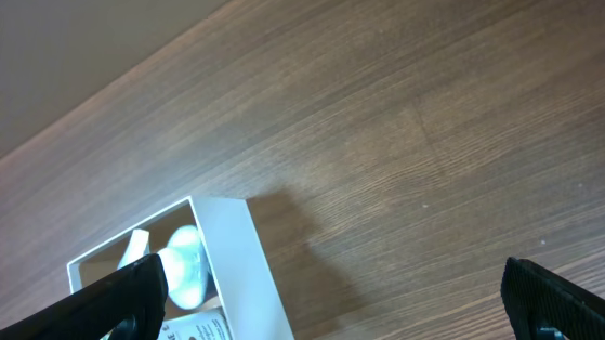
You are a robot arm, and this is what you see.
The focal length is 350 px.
<question>Gripper needs to go left or right to reach the box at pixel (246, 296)? Reply in plain English.</question>
<answer>Relative to the gripper, the box is on the left.</answer>
<question>Depth estimate for the box, please. Reply in plain English.</question>
<answer>The distance from the camera to the box is 363 millimetres.</answer>
